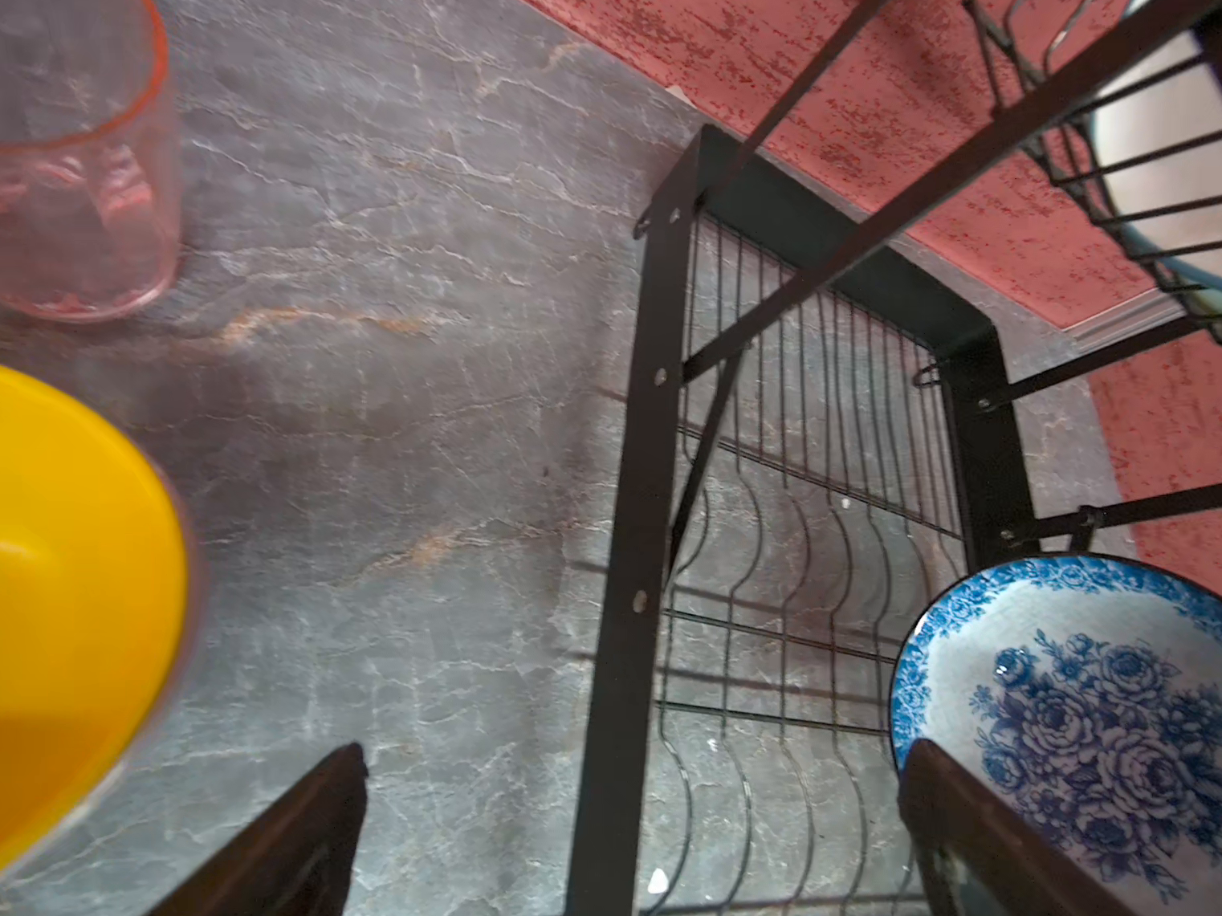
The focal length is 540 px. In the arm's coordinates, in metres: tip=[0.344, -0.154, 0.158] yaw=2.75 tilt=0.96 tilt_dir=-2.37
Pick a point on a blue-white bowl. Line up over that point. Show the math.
Blue-white bowl: pixel (1113, 697)
Spot straight below the gripper: (445, 738)
Offset right in the picture ≈ 0.210 m
Offset up in the picture ≈ 0.011 m
Picture right, in the arm's axes = (cos(yaw), sin(yaw)) = (cos(2.75), sin(2.75)) = (-0.924, 0.382)
Picture up, in the arm's axes = (-sin(yaw), cos(yaw)) = (-0.382, -0.924)
Move = offset right × picture right + offset up × picture up = 0.210 × (-0.924, 0.382) + 0.011 × (-0.382, -0.924) = (-0.198, 0.070) m
Goal = tip + move = (0.344, -0.154) + (-0.198, 0.070) = (0.146, -0.084) m
Length of the move = √((-0.198)² + 0.070²) = 0.210 m
Lined up to begin with (within 0.02 m)? 0.210 ≥ 0.02, so no
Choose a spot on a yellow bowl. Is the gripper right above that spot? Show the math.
Yellow bowl: pixel (26, 533)
Spot straight below the gripper: (445, 738)
Offset right in the picture ≈ -0.123 m
Offset up in the picture ≈ 0.053 m
Picture right, in the arm's axes = (cos(yaw), sin(yaw)) = (cos(2.75), sin(2.75)) = (-0.924, 0.382)
Picture up, in the arm's axes = (-sin(yaw), cos(yaw)) = (-0.382, -0.924)
Move = offset right × picture right + offset up × picture up = -0.123 × (-0.924, 0.382) + 0.053 × (-0.382, -0.924) = (0.093, -0.096) m
Goal = tip + move = (0.344, -0.154) + (0.093, -0.096) = (0.437, -0.250) m
Length of the move = √(0.093² + (-0.096)²) = 0.134 m
Lined up (within 0.02 m)? 0.134 ≥ 0.02, so no
